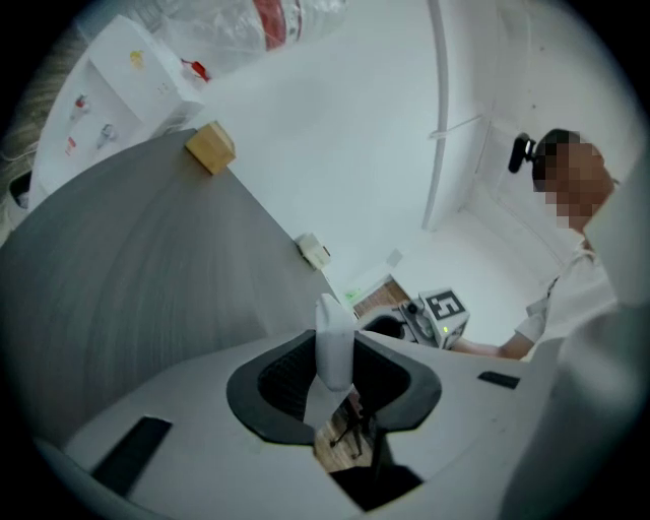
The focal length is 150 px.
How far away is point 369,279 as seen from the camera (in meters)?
1.942

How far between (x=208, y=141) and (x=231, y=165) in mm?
281

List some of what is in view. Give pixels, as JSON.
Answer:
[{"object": "remote", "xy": [334, 343]}]

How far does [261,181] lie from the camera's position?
620 mm

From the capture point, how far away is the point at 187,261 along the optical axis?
0.140 metres

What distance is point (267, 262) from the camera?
0.369 m

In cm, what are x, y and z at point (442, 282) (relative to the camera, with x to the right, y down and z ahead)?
(142.5, 30.9, 163.9)

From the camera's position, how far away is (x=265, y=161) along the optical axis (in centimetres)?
56.8

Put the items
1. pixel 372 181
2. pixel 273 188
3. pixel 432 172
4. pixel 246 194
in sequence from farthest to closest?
pixel 432 172, pixel 372 181, pixel 273 188, pixel 246 194

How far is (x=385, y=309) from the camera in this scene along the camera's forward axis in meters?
0.263

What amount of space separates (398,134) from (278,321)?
3.655 feet

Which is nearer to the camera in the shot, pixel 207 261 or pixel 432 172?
pixel 207 261

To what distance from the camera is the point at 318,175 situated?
731 millimetres

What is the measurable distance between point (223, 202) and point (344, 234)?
3.066 ft

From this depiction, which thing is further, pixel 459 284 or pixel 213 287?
pixel 459 284

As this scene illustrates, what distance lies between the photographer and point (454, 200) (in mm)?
1627

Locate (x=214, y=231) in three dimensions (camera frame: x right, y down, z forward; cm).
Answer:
(-19.4, -4.7, 22.6)

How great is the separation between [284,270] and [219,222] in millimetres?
242
